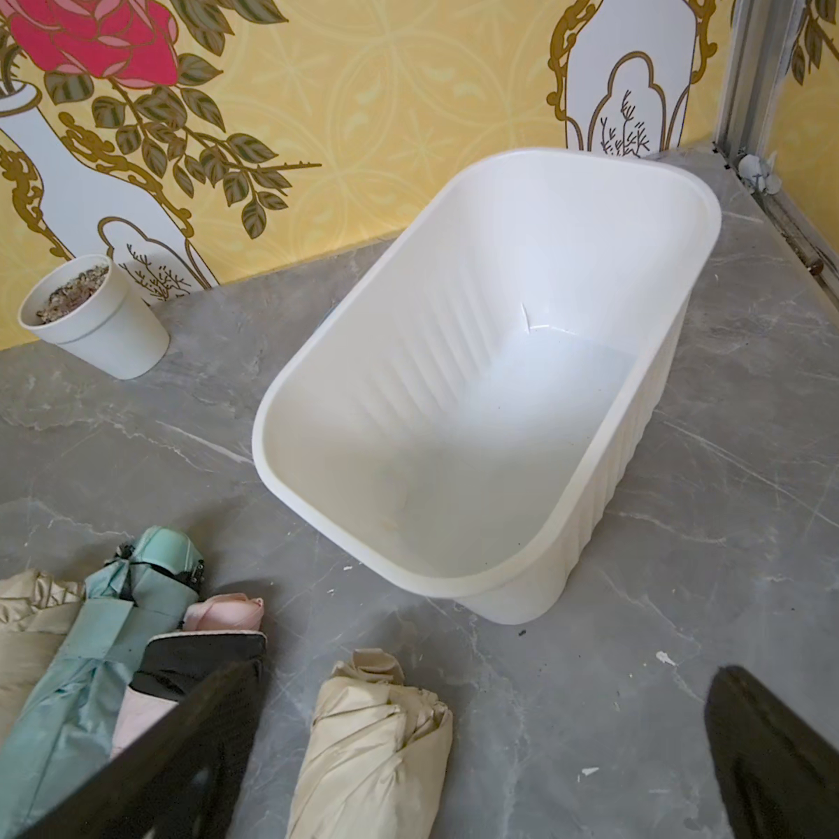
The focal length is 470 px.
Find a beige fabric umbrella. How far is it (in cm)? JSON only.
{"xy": [382, 732], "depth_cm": 22.8}
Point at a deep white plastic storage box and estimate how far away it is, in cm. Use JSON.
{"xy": [456, 412], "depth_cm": 37.1}
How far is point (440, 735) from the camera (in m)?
0.249
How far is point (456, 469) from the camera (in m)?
0.351
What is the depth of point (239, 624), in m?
0.310
